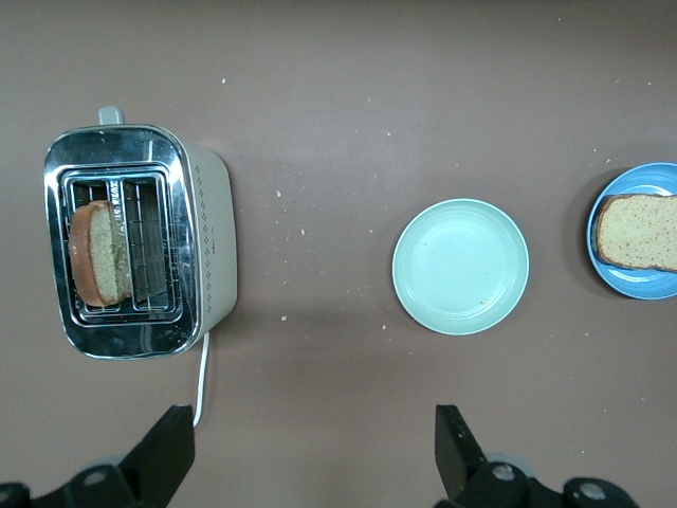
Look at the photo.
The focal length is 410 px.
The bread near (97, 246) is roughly 0.057 metres across.
